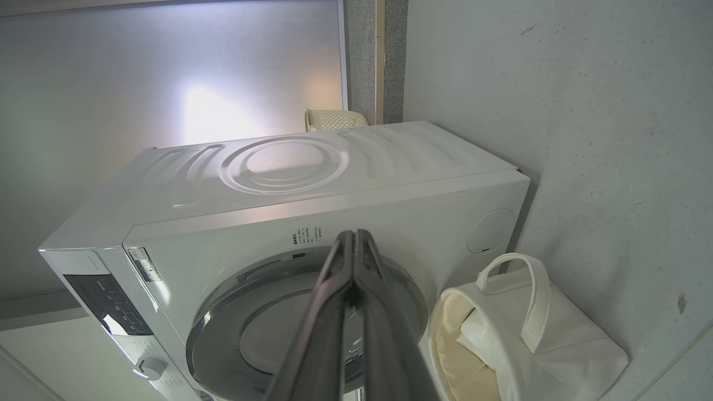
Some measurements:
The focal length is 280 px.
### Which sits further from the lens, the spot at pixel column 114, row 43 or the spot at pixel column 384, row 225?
The spot at pixel column 114, row 43.

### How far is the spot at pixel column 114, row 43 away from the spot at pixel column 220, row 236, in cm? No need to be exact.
118 cm.

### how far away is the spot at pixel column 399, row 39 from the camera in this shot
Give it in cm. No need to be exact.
101 cm.

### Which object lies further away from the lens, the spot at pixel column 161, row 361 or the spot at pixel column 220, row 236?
The spot at pixel column 161, row 361.

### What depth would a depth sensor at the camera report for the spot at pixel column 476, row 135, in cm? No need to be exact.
72 cm.

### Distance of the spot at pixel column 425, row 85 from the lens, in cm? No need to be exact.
94 cm.

